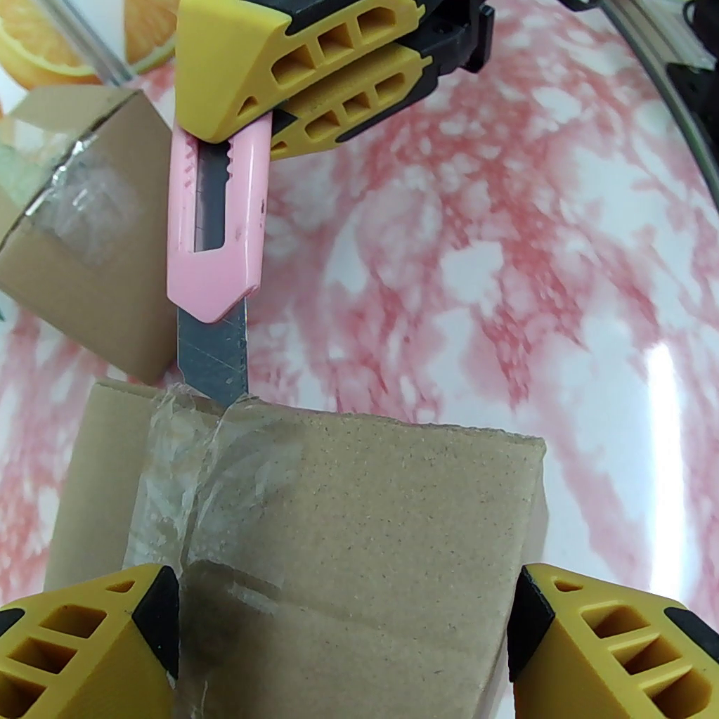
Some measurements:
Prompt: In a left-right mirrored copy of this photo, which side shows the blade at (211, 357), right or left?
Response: Right

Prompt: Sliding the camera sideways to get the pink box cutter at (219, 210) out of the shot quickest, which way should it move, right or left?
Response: Right

